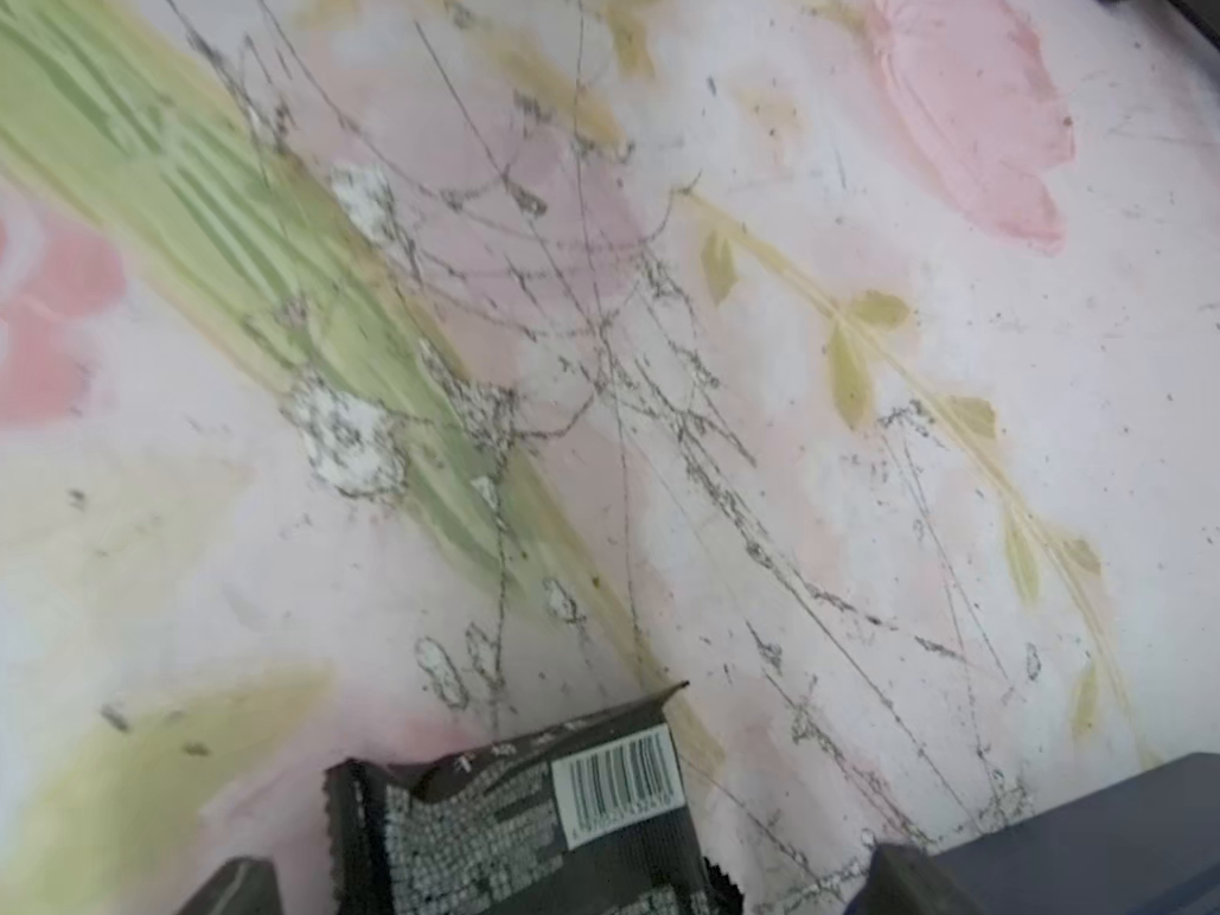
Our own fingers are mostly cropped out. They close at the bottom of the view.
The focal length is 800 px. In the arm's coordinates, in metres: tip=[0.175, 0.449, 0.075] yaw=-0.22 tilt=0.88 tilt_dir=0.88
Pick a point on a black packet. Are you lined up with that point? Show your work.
Black packet: pixel (517, 859)
Where the gripper would land, going straight down: (441, 844)
Offset right in the image ≈ 0.014 m
Offset up in the image ≈ -0.003 m
Image right, in the arm's axes = (cos(yaw), sin(yaw)) = (cos(-0.22), sin(-0.22)) = (0.976, -0.218)
Image up, in the arm's axes = (-sin(yaw), cos(yaw)) = (0.218, 0.976)
Move = offset right · image right + offset up · image up = 0.014 · (0.976, -0.218) + (-0.003) · (0.218, 0.976) = (0.013, -0.006) m
Target = tip + move = (0.175, 0.449) + (0.013, -0.006) = (0.188, 0.443) m
Length of the move = √(0.013² + (-0.006)²) = 0.014 m
Lined up (within 0.02 m)? 0.014 < 0.02, so yes
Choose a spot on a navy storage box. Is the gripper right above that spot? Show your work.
Navy storage box: pixel (1117, 875)
Where the gripper would land, going straight down: (441, 844)
Offset right in the image ≈ 0.146 m
Offset up in the image ≈ -0.011 m
Image right, in the arm's axes = (cos(yaw), sin(yaw)) = (cos(-0.22), sin(-0.22)) = (0.976, -0.218)
Image up, in the arm's axes = (-sin(yaw), cos(yaw)) = (0.218, 0.976)
Move = offset right · image right + offset up · image up = 0.146 · (0.976, -0.218) + (-0.011) · (0.218, 0.976) = (0.140, -0.043) m
Target = tip + move = (0.175, 0.449) + (0.140, -0.043) = (0.315, 0.406) m
Length of the move = √(0.140² + (-0.043)²) = 0.146 m
Lined up (within 0.02 m)? 0.146 ≥ 0.02, so no
